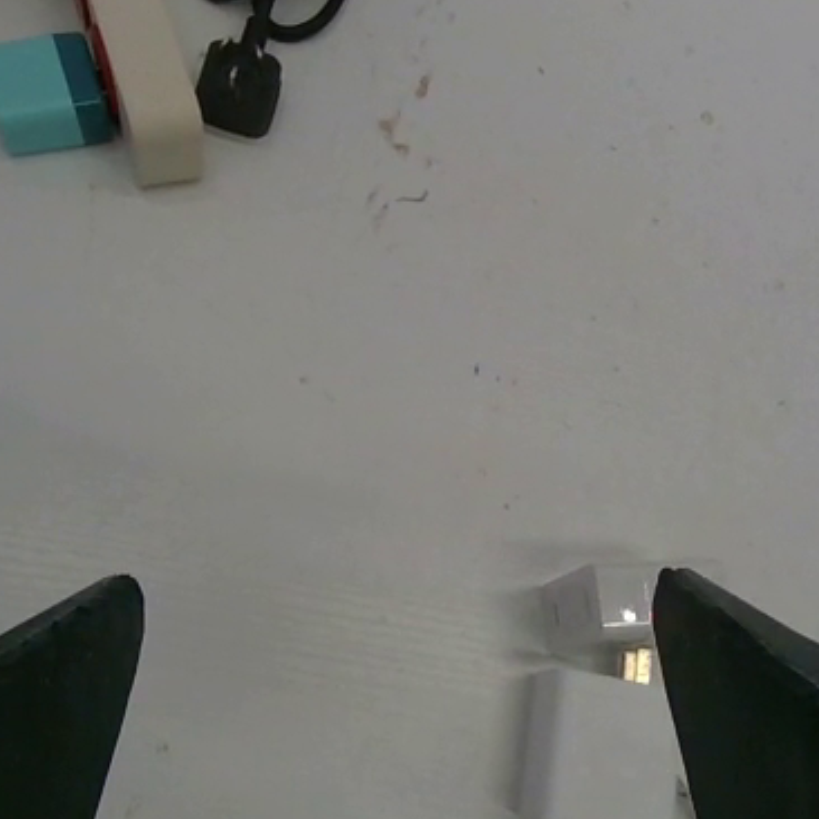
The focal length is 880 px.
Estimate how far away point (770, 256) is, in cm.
45.7
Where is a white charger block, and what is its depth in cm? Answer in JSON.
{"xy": [600, 748], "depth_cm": 31.9}
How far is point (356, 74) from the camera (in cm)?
42.6
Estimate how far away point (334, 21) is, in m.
0.433
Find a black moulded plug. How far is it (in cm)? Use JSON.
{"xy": [238, 88], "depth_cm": 38.0}
